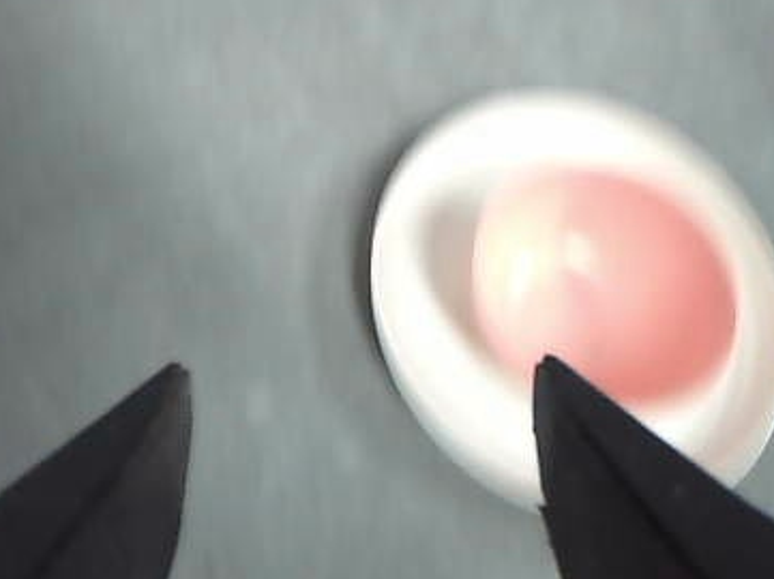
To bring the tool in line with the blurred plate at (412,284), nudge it right.
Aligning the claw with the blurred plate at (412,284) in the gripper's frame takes 2 cm to the right and 14 cm down.
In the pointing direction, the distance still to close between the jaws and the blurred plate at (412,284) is 30 cm.
